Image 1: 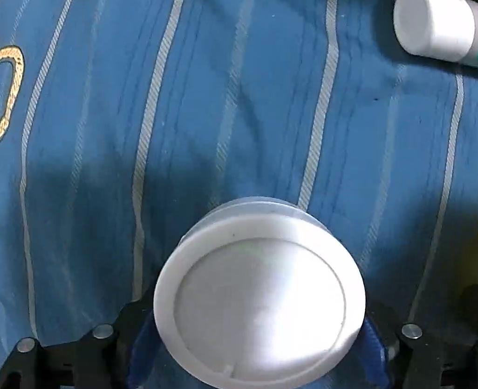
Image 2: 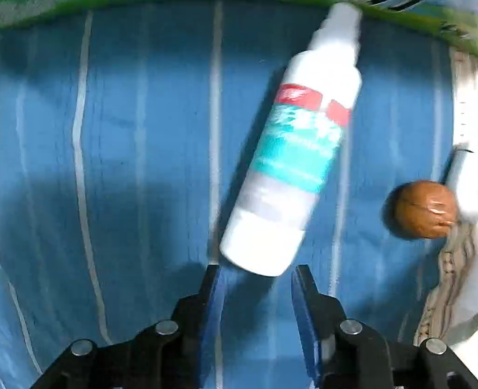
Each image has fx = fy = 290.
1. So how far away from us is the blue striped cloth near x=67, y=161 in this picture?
12.1 cm.
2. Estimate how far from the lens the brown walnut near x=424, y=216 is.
13.8 cm.
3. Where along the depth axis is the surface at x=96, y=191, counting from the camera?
12.7 cm.
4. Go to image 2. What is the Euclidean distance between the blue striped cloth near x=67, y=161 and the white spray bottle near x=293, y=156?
10.7 cm.
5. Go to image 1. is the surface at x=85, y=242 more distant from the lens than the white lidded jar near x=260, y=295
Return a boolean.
True
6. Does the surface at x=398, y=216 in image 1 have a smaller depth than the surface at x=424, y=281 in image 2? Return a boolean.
True
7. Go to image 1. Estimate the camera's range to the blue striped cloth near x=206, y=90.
9.2 cm.
